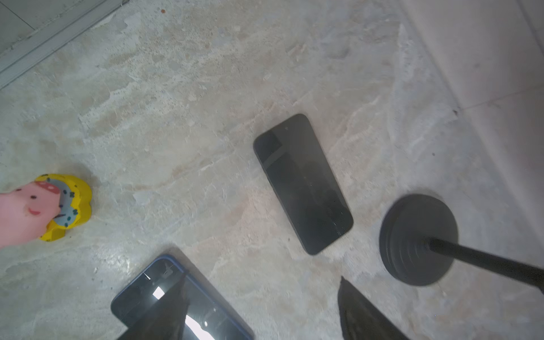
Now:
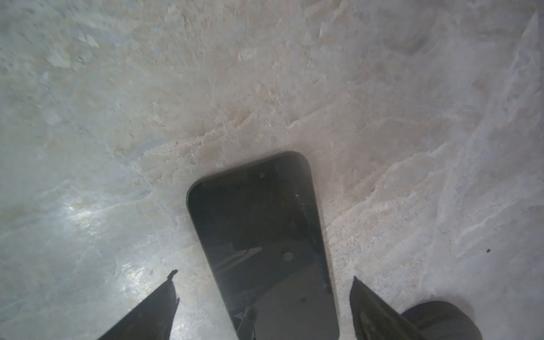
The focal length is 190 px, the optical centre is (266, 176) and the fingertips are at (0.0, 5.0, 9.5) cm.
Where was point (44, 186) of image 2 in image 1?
[189, 155]
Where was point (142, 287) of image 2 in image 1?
[236, 204]
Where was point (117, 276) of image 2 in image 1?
[224, 199]
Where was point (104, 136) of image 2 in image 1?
[212, 127]
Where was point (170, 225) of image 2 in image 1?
[246, 166]
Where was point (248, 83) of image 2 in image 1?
[270, 89]
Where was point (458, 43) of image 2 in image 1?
[365, 47]
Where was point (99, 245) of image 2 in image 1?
[214, 182]
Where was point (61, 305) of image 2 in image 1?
[199, 219]
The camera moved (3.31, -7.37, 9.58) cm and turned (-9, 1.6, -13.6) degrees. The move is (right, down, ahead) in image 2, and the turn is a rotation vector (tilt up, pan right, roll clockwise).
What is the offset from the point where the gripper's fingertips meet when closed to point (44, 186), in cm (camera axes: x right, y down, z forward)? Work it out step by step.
In image 1: (189, 155)
Lens distortion: small
With the camera's turn undone = (189, 155) rotated by (9, -1.6, 13.6) degrees = (191, 104)
Shift in x = 191 - 44 = 147 px
Pixels from centre = 191 - 266 = -75 px
Depth = (focal length × move right - pixels from centre × move ahead) / shift = (190 × 3.31 - (-75) × 9.58) / 147 = (628.9 - (-718.5)) / 147 = 1347.4 / 147 = 9.2 cm
Right of the camera = (x - centre x) × depth / focal length = (44 - 266) × 9.2 / 190 = -10.7 cm
Down from the camera = (y - centre y) × depth / focal length = (186 - 176) × 9.2 / 190 = 0.5 cm
From the fingertips = (right, down, depth) - fingertips = (-10.7, 0.5, 9.2) - (0.0, 5.0, 9.5) = (-10.7, -4.5, -0.3) cm
Between the fingers? no
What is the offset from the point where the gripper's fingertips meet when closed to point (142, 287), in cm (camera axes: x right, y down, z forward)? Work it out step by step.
In image 1: (236, 204)
Lens distortion: small
With the camera's turn undone = (236, 204) rotated by (9, -1.6, 13.6) degrees = (229, 166)
Shift in y = 166 - 287 = -121 px
Pixels from centre = 166 - 176 = -10 px
Depth = (focal length × move down - pixels from centre × move ahead) / shift = (190 × (-7.37) - (-10) × 9.58) / (-121) = (-1400.3 - (-95.8)) / (-121) = -1304.5 / (-121) = 10.8 cm
Right of the camera ≈ -7.1 cm
Down from the camera ≈ 6.0 cm
From the fingertips = (right, down, depth) - fingertips = (-7.1, 6.0, 10.8) - (0.0, 5.0, 9.5) = (-7.1, 1.0, 1.3) cm
Between the fingers? no
